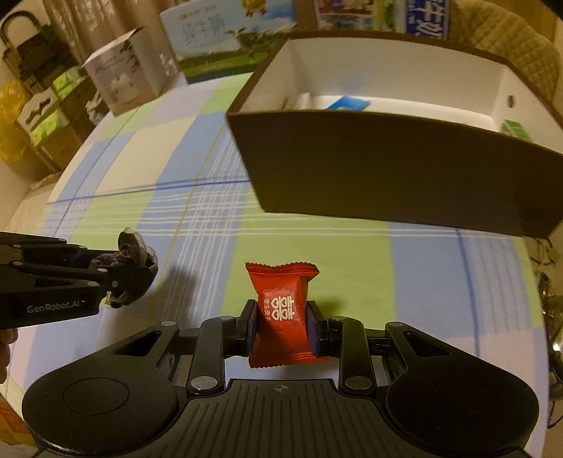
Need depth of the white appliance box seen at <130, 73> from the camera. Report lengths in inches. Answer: 16.9 inches
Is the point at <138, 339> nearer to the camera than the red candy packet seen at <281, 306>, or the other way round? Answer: the point at <138, 339>
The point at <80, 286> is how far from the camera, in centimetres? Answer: 12.0 centimetres
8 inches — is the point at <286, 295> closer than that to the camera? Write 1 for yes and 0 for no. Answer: 1
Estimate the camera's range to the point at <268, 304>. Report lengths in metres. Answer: 0.135 metres
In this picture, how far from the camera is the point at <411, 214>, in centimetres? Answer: 22.2 centimetres
